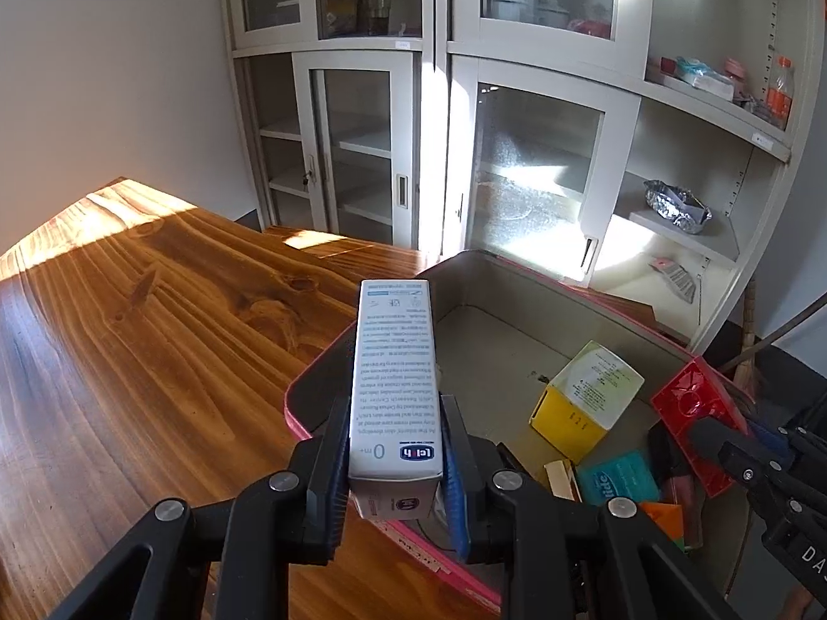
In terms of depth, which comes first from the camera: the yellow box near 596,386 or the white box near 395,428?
the white box
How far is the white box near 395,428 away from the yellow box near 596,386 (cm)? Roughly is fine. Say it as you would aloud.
fifteen centimetres
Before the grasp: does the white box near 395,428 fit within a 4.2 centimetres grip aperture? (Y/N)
Y
